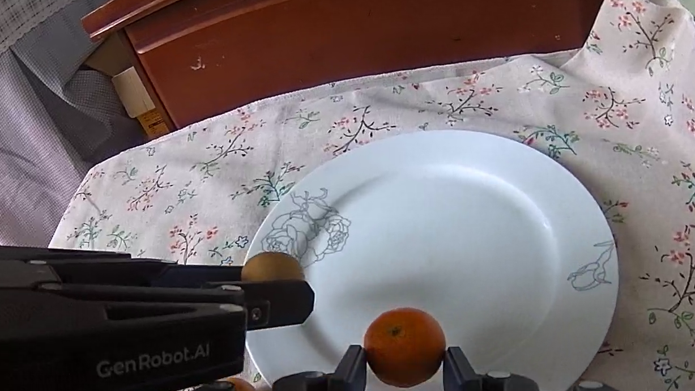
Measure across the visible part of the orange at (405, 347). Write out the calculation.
Real size ≈ 2.7 cm
Edge pixels: (396, 309), (415, 385)
Size in the image = √((415 - 396)² + (385 - 309)²) = 78 px
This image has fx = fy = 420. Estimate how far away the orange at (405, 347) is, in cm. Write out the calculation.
Depth = focal length · real size / size in the image = 420 · 2.7 / 78 = 14.5 cm
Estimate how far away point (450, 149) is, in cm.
27.2
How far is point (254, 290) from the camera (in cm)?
14.9
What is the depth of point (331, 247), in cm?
24.8
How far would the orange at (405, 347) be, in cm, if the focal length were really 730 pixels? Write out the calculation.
Depth = focal length · real size / size in the image = 730 · 2.7 / 78 = 25.3 cm
